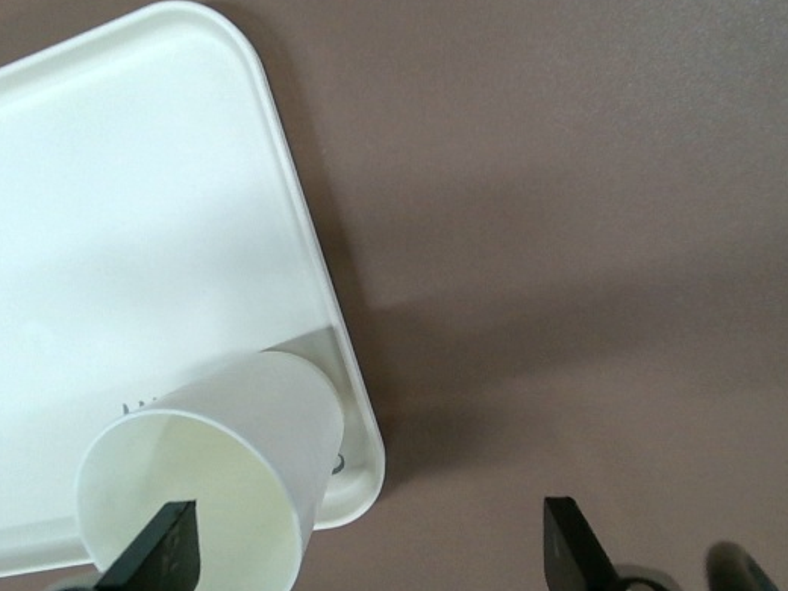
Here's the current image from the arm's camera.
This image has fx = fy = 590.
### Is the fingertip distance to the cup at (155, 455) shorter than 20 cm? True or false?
True

